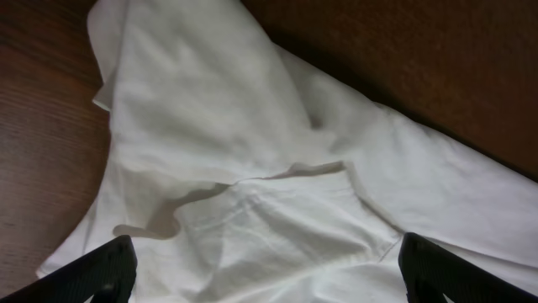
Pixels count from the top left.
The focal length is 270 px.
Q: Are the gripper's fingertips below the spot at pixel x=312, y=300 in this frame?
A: no
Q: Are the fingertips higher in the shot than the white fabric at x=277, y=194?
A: no
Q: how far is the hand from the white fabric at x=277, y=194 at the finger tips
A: 97 mm
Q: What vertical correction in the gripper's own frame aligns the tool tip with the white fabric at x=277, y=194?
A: 39 mm down
